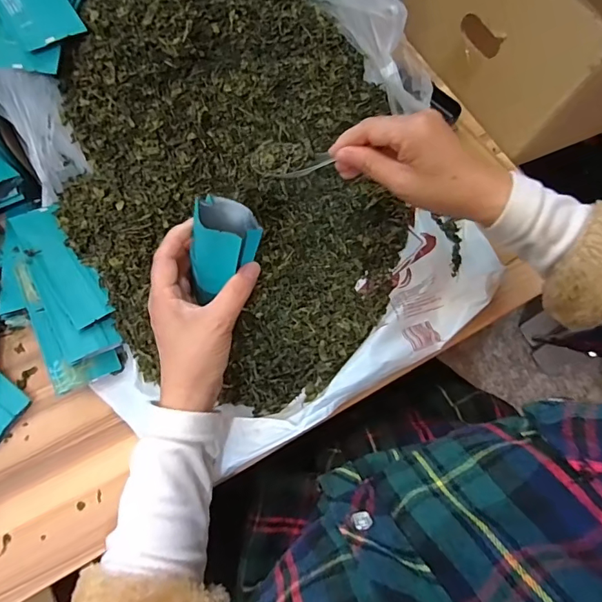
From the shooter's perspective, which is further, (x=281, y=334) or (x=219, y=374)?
(x=281, y=334)

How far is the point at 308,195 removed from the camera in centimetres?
44.7

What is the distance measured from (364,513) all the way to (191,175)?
320mm

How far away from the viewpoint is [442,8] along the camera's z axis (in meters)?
0.479

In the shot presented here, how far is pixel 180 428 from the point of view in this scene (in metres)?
0.314

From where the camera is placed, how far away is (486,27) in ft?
1.468

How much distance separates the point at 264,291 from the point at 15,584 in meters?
0.308

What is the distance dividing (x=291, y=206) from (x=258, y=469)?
0.270 metres

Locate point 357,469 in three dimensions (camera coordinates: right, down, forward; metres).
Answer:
(0.041, 0.120, 0.343)

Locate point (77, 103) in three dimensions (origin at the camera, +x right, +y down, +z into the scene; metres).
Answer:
(-0.202, -0.179, 0.379)

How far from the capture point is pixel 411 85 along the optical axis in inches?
17.23

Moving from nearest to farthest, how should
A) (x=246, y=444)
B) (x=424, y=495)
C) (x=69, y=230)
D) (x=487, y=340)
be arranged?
1. (x=424, y=495)
2. (x=246, y=444)
3. (x=69, y=230)
4. (x=487, y=340)

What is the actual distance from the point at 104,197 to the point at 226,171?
11.7 centimetres

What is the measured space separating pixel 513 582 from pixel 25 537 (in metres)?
0.388

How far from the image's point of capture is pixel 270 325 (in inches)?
16.31

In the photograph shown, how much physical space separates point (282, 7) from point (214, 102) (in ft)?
0.355

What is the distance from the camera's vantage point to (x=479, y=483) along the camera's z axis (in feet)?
0.772

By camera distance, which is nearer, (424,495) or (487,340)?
(424,495)

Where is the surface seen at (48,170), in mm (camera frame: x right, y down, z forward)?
(-247, -129, 420)

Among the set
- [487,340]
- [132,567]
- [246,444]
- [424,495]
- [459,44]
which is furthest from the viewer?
[487,340]

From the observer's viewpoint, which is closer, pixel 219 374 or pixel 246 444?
pixel 219 374

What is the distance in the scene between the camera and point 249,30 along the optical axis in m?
0.371

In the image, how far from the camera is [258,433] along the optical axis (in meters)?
0.380
